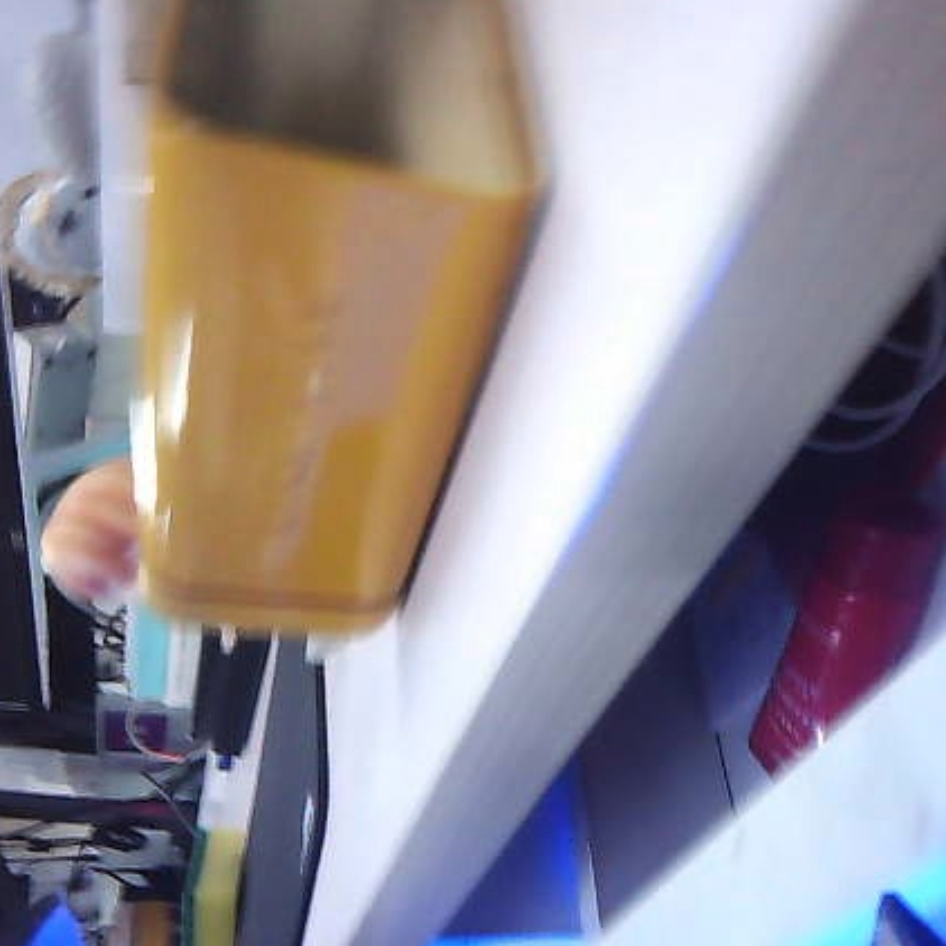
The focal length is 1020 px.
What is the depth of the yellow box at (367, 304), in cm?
15.5
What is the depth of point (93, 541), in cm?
32.6
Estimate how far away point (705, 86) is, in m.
0.099
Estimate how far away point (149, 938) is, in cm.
168.1
